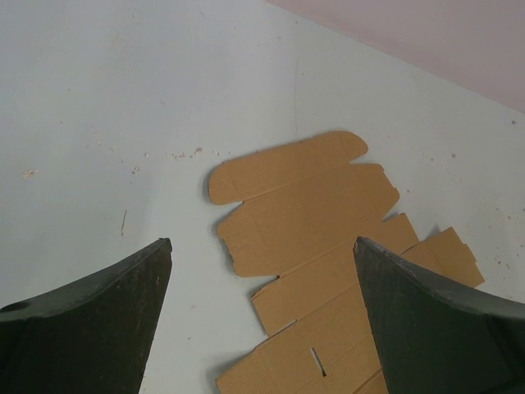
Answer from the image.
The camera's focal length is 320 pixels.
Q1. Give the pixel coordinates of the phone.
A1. Phone not found

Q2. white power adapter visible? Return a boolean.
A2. False

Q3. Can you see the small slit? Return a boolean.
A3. True

